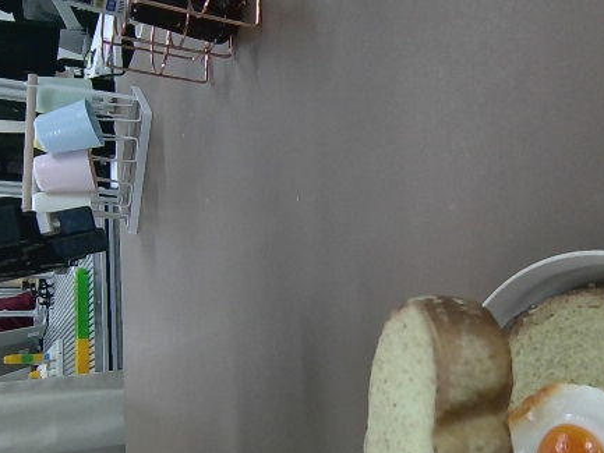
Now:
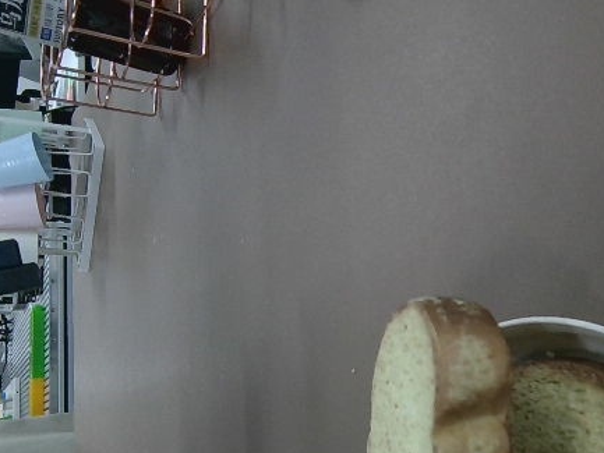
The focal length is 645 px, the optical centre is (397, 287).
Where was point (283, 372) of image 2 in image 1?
[339, 317]
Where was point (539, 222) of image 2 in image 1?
[582, 172]
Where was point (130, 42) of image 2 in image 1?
[188, 12]
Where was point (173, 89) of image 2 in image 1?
[226, 57]
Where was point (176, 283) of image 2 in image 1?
[229, 241]
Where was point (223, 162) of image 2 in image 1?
[277, 126]
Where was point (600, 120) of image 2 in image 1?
out of view
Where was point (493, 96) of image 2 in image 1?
[541, 61]
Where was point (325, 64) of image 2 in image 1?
[380, 33]
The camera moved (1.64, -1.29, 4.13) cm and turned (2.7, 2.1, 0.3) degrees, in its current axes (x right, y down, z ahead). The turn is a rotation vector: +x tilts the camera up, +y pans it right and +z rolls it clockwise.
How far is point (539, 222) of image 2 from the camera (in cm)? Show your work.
Same point in image 1: (582, 172)
Lens distortion: small
Without the rotation = (582, 172) rotated by (-2.7, -2.1, -0.3) degrees = (555, 203)
Parallax in y = 203 - 222 = -19 px
Pixels from centre = 203 - 287 = -84 px
Depth = (focal length × move down - pixels from centre × move ahead) / parallax = (645 × (-1.29) - (-84) × 4.13) / (-19) = (-832.05 - (-346.92)) / (-19) = -485.13 / (-19) = 25.5 cm
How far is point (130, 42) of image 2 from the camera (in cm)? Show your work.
Same point in image 1: (188, 12)
Lens distortion: small
Without the rotation = (188, 12) rotated by (-2.7, -2.1, -0.3) degrees = (164, 45)
Parallax in x = 164 - 130 = 34 px
Pixels from centre = 164 - 397 = -233 px
Depth = (focal length × move right - pixels from centre × move ahead) / parallax = (645 × 1.64 - (-233) × 4.13) / 34 = (1057.8 - (-962.29)) / 34 = 2020.09 / 34 = 59.4 cm
